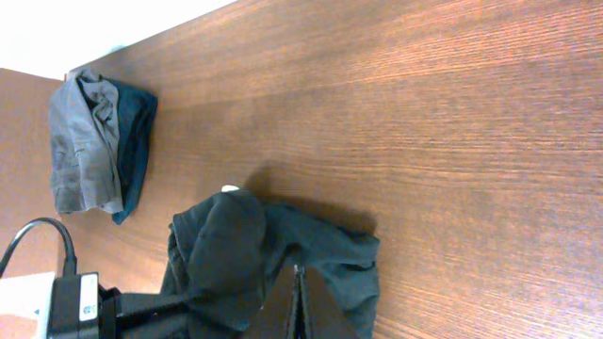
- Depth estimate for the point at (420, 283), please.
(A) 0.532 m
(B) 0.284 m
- (B) 0.284 m
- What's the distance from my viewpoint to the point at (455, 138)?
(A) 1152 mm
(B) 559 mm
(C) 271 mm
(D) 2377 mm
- (C) 271 mm
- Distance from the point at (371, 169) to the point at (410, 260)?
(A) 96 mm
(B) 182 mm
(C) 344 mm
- (A) 96 mm
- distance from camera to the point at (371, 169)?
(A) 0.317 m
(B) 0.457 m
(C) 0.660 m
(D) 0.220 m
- (A) 0.317 m
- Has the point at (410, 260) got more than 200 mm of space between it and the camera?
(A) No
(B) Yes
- (B) Yes
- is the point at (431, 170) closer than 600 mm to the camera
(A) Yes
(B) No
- (A) Yes
